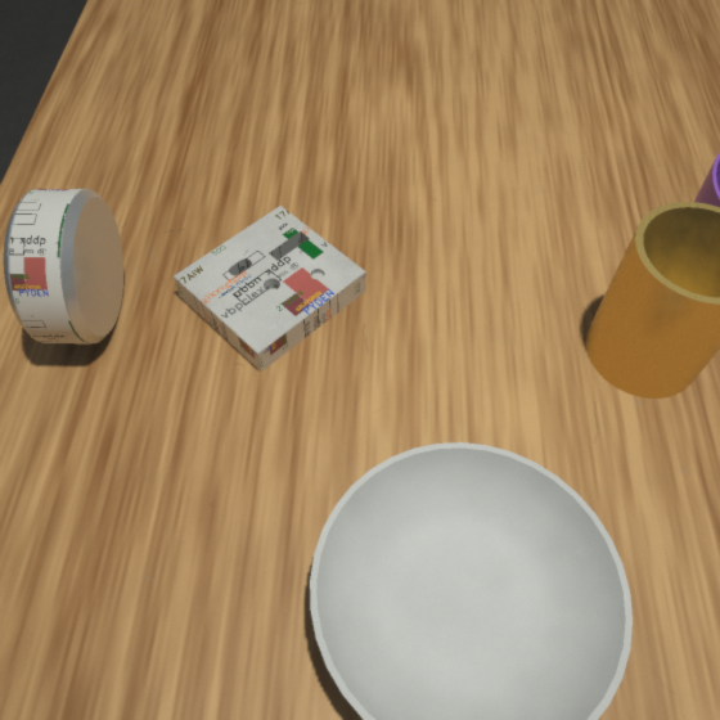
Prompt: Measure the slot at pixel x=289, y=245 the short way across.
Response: 0.3 in

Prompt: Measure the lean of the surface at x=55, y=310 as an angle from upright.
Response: 18 degrees

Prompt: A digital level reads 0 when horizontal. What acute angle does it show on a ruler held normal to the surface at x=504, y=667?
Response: 90 degrees

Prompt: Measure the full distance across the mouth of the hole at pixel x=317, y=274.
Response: 0.3 in

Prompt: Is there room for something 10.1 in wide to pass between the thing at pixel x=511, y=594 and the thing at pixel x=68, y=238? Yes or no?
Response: no

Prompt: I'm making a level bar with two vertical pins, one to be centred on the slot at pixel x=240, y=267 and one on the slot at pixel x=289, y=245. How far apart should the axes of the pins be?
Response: 1.3 in

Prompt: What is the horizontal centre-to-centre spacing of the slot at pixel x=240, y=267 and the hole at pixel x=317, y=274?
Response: 1.8 in

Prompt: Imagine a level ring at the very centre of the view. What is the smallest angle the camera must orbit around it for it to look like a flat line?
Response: 57 degrees

